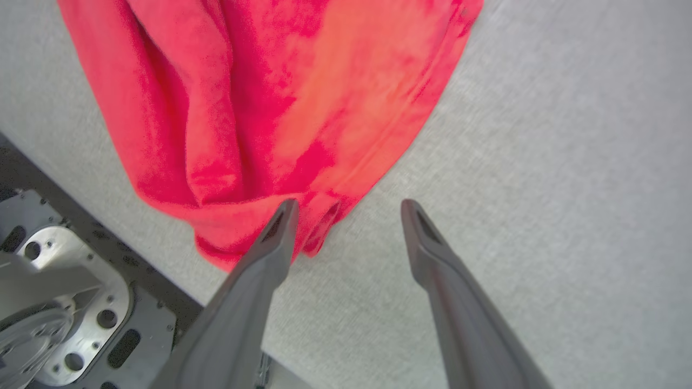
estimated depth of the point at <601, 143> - 150 mm
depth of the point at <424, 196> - 161 mm
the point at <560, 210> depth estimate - 154 mm
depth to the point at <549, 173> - 151 mm
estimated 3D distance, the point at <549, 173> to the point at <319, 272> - 149 mm
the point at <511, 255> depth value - 160 mm
